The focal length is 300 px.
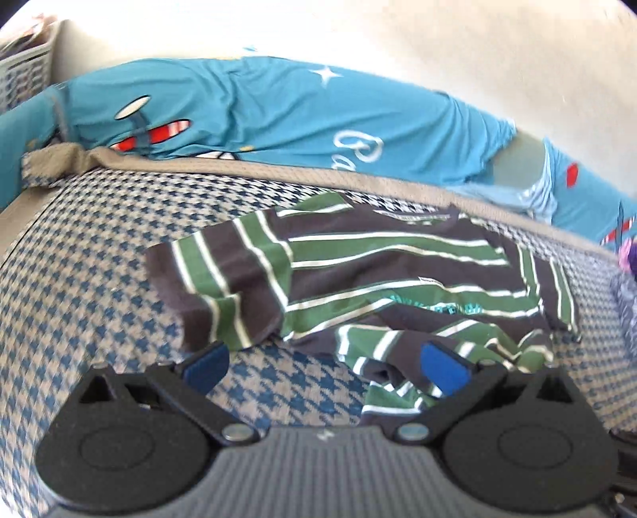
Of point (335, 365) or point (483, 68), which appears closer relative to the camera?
point (335, 365)

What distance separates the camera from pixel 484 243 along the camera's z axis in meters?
0.389

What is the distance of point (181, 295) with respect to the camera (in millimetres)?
241

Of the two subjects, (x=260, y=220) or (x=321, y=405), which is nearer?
(x=321, y=405)

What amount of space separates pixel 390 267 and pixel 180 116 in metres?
0.403

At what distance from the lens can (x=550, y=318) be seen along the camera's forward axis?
324mm

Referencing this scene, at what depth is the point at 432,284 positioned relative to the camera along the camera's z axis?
319 mm

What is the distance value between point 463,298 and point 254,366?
246mm

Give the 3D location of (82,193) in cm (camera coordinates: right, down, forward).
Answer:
(-37.2, -12.4, 32.8)

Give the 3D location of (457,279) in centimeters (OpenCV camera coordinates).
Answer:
(16.2, 0.6, 33.9)

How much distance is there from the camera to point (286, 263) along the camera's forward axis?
307 mm

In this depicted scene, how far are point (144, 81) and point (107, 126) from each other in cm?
10.9

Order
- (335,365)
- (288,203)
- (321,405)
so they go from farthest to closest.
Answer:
(288,203), (335,365), (321,405)

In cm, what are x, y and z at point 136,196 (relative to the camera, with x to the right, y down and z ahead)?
(-26.6, -11.1, 34.7)

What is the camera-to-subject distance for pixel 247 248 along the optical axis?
31.2 centimetres

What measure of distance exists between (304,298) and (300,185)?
0.215m

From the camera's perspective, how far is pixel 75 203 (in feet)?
1.022

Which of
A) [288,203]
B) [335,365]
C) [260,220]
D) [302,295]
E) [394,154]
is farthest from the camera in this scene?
[394,154]

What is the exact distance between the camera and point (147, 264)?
27.7 centimetres

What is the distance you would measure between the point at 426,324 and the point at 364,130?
12.28 inches

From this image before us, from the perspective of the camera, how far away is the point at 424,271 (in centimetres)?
33.5

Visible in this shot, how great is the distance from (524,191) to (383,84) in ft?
1.102

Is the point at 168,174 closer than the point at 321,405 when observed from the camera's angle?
No
